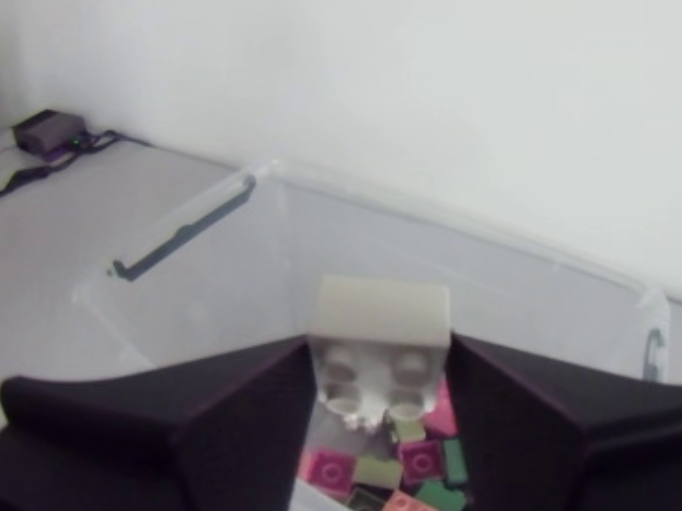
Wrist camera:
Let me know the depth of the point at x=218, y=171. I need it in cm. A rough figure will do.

66

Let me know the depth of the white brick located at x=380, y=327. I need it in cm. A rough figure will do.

12

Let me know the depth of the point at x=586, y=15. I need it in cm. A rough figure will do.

31

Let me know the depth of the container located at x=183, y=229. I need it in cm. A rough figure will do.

26

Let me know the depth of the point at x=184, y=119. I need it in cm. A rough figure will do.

67

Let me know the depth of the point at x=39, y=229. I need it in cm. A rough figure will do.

55

